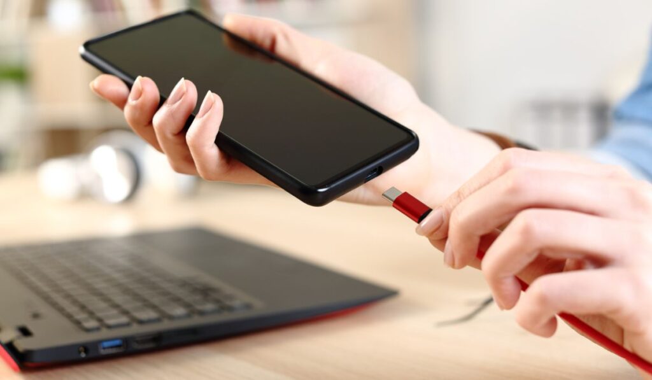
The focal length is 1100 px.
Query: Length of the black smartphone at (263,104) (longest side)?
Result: 14.2 cm
